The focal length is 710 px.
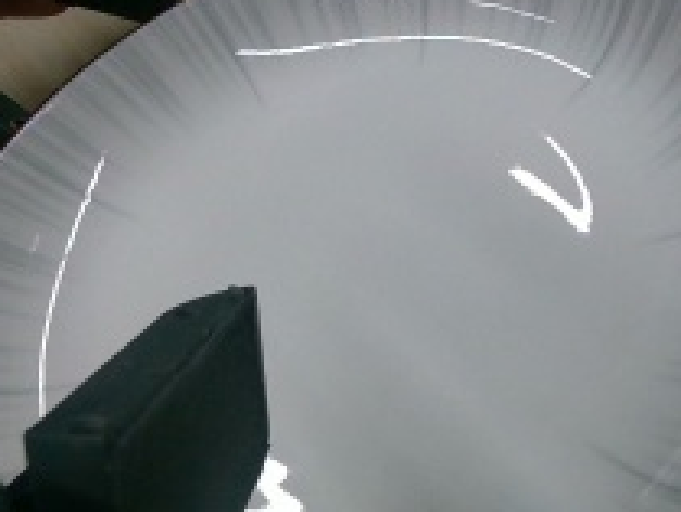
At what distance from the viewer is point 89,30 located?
0.317m

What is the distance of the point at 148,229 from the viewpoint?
21.7 centimetres

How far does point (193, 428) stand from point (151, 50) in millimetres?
164

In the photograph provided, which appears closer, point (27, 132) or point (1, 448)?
point (1, 448)

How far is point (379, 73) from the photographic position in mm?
210

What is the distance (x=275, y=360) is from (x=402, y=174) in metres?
0.060

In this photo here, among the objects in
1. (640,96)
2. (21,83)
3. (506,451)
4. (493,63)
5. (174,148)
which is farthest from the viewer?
(21,83)

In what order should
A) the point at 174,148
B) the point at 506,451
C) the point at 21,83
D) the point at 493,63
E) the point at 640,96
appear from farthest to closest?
the point at 21,83, the point at 174,148, the point at 493,63, the point at 640,96, the point at 506,451

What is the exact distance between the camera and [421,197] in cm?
19.0

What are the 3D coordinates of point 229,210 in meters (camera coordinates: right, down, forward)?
(-0.030, -0.013, 0.213)

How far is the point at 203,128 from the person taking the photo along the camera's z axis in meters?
0.222

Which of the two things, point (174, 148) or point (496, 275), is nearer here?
point (496, 275)

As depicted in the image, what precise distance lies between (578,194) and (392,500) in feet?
0.280

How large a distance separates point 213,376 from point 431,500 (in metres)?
0.079

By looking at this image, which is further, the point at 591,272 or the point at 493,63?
the point at 493,63

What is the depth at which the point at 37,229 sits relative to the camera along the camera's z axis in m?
0.213

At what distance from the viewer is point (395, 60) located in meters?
0.209

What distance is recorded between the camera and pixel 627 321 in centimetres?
14.8

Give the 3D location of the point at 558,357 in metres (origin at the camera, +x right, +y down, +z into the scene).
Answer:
(0.049, 0.023, 0.153)

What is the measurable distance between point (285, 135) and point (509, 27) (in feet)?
0.236

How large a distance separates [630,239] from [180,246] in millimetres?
124

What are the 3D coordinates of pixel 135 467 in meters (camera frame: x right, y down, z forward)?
(-0.018, 0.019, 0.069)

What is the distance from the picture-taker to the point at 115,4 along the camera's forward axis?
0.286 m
